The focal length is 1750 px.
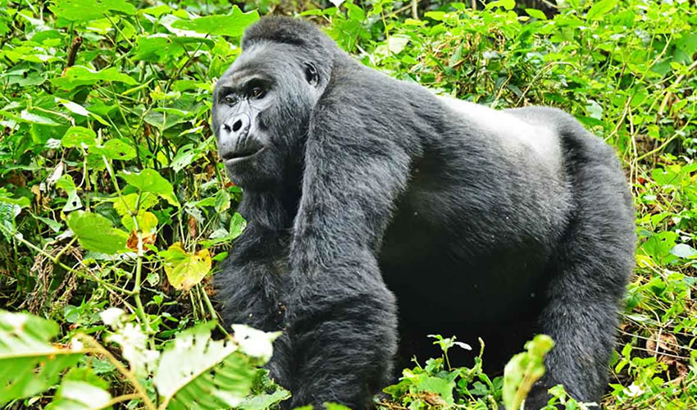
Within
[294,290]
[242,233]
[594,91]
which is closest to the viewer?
[294,290]

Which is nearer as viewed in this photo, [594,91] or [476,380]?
[476,380]

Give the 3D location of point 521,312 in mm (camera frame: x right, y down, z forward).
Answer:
(814, 505, 8266)

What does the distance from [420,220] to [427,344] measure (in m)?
1.15

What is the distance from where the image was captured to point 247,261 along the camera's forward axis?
741cm

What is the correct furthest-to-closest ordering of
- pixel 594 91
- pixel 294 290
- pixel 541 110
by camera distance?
pixel 594 91 → pixel 541 110 → pixel 294 290

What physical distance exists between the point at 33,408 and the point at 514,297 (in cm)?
236

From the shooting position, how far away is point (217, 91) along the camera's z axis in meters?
7.51

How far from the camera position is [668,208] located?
9594mm

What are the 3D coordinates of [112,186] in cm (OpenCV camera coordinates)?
(-116, -9, 864)

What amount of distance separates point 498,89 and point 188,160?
354 cm

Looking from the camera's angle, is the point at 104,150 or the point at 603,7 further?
the point at 603,7

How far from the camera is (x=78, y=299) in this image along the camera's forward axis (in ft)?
26.5

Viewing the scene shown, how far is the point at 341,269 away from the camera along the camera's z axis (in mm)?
6152

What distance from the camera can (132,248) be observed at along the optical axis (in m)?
6.97

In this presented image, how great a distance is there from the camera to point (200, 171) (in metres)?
8.91

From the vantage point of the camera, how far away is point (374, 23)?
12594 millimetres

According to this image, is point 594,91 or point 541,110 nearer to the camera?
point 541,110

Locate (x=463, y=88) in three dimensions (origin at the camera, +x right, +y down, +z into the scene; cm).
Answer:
(72, -73, 1092)

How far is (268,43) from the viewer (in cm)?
789

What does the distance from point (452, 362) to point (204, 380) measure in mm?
5250

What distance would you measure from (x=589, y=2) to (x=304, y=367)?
541 centimetres

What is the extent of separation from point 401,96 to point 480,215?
0.67m
